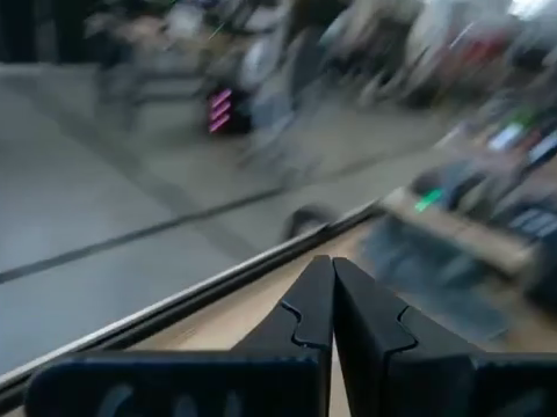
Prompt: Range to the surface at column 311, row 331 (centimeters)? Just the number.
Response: 6

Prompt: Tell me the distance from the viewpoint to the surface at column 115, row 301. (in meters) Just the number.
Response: 1.61

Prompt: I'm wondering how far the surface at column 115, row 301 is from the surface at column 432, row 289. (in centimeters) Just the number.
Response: 142

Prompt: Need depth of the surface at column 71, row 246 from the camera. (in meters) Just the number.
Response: 1.87

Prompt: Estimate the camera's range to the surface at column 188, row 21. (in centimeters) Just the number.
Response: 298

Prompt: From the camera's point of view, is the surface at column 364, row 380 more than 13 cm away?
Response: No.

